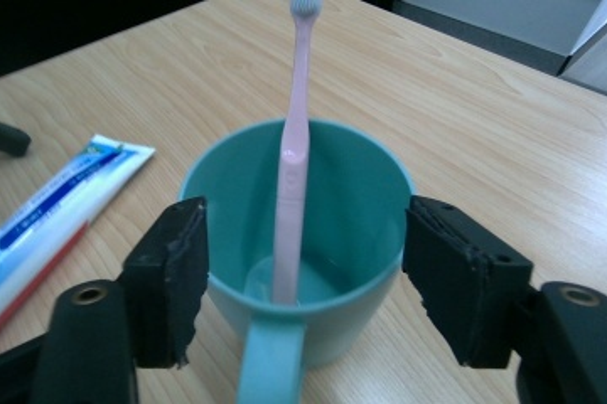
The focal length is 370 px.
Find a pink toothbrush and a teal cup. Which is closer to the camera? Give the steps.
Pink toothbrush: pixel (295, 159), depth ~ 15.5 cm
Teal cup: pixel (358, 202), depth ~ 17.5 cm
Compare the depths: 15.5 < 17.5
Closer to the camera: pink toothbrush
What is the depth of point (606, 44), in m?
1.349
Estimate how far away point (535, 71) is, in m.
0.340
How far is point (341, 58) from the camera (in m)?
0.373
